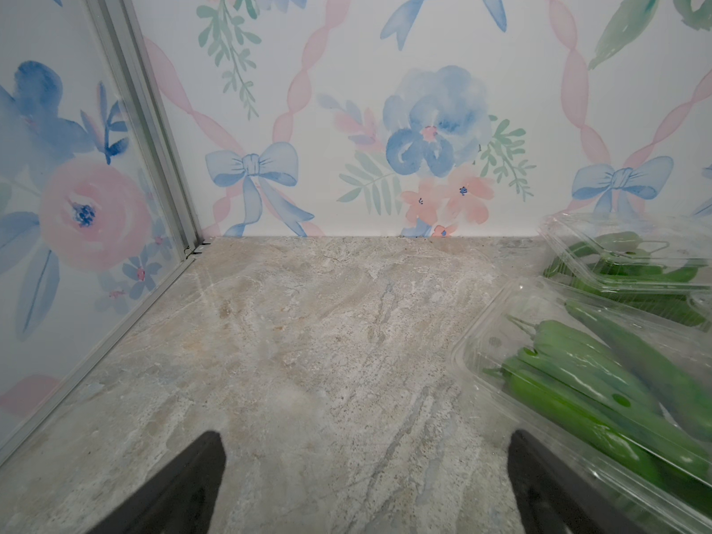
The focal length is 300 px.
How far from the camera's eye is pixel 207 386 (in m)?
0.257

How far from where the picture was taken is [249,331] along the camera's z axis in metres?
0.308

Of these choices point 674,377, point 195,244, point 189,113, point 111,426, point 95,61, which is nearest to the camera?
point 674,377

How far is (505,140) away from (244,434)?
0.474 m

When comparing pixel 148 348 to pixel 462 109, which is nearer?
pixel 148 348

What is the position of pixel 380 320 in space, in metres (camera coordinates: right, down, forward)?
(0.026, 0.053, 0.312)

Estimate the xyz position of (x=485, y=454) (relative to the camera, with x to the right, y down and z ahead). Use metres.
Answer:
(0.089, 0.120, 0.198)

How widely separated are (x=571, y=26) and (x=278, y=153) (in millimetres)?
415

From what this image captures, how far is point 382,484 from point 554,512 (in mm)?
142

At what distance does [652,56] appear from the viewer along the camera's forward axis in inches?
15.05

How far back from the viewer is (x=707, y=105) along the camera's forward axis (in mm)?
409

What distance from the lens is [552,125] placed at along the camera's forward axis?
0.427 m

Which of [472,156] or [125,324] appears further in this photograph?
[472,156]

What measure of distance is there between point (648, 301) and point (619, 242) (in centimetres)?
7.9

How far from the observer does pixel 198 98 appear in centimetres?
42.5

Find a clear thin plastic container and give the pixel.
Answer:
[482,337]

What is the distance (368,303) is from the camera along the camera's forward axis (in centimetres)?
33.5

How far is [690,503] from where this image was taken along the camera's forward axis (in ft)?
0.515
